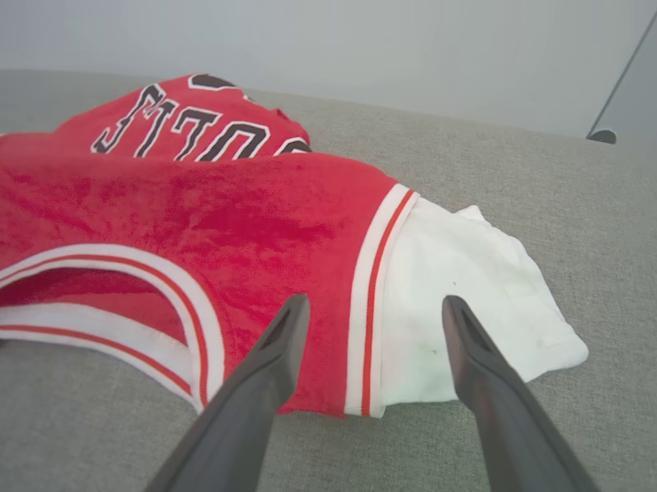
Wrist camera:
Q1. Please report the distance between the lens and the spot at pixel x=497, y=100. No need to be exact. Write numbers in words.
A1. four hundred seventy-four millimetres

Q2. Along the camera's optical axis, how much farther is the spot at pixel x=20, y=280 than the spot at pixel x=622, y=402? No need to be exact. Write numbers in words.
A2. forty-seven millimetres

Q3. Verify: the spot at pixel x=539, y=124 has smaller depth from the camera than the spot at pixel x=122, y=219. True or false?
A3. false

Q4. For this image, is the camera closer to the spot at pixel x=311, y=219 or not, when compared with the spot at pixel x=376, y=364? True or false?
A4. false

Q5. Next, the distance between the spot at pixel x=497, y=100 and the spot at pixel x=539, y=124. No need to be exact. Write numbers in words.
A5. seventy-seven millimetres

Q6. Distance, the spot at pixel x=622, y=402 to the spot at pixel x=20, y=280? No need to be exact. Write numbers in words.
A6. three hundred thirty-eight millimetres

